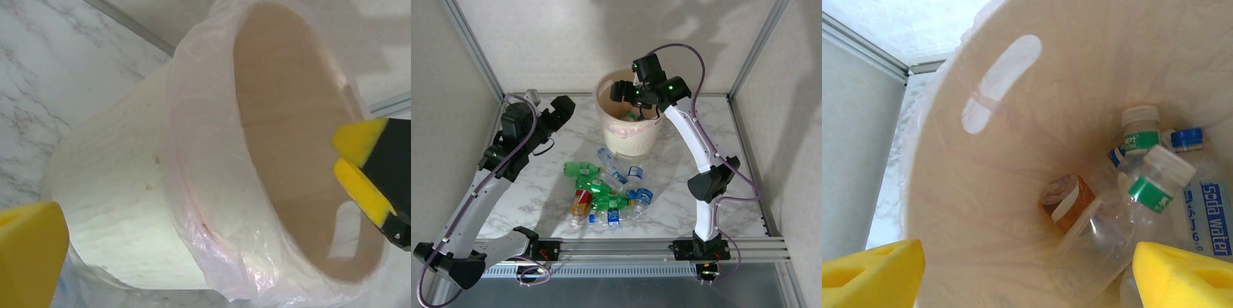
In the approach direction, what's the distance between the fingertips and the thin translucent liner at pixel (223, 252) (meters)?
About 0.106 metres.

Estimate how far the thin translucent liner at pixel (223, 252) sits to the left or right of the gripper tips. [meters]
0.015 metres to the left.

